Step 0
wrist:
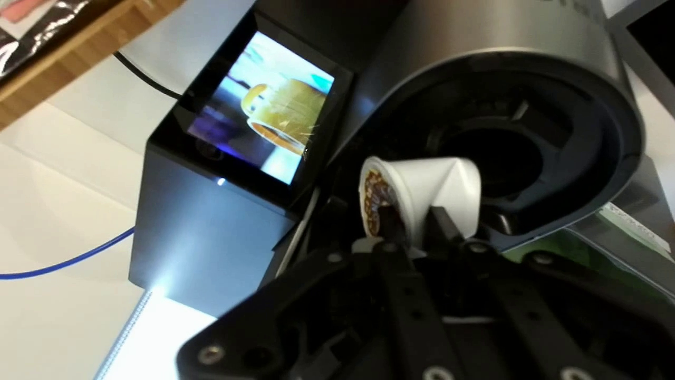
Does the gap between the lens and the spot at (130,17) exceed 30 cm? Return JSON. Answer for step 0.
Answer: {"value": false}
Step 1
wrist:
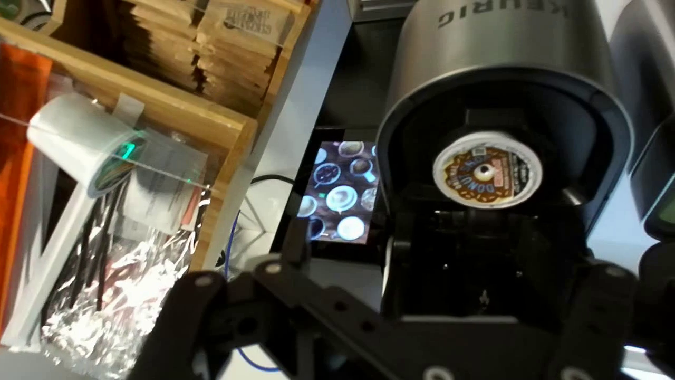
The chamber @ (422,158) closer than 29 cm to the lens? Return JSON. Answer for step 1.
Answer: {"value": true}
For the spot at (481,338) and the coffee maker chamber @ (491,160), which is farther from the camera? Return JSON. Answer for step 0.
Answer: {"value": "coffee maker chamber @ (491,160)"}
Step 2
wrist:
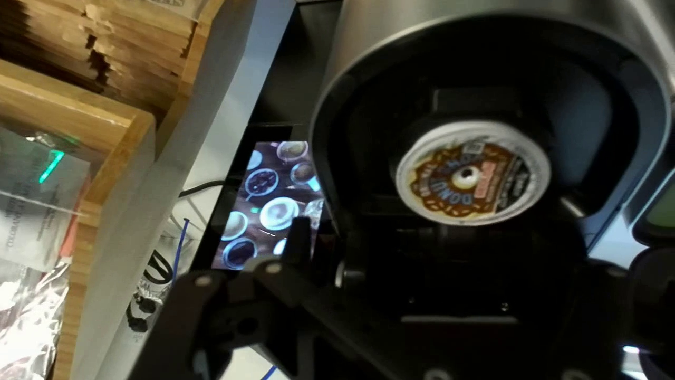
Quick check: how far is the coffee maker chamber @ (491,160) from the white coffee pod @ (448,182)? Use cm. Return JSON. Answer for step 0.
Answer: {"value_cm": 3.8}
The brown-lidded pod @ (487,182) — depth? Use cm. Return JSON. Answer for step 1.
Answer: {"value_cm": 19.8}
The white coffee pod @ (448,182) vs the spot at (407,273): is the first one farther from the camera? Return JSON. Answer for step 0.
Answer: {"value": true}
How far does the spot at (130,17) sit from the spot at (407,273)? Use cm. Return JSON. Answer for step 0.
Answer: {"value_cm": 11.8}
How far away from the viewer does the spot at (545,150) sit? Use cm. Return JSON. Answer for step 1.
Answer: {"value_cm": 18.4}
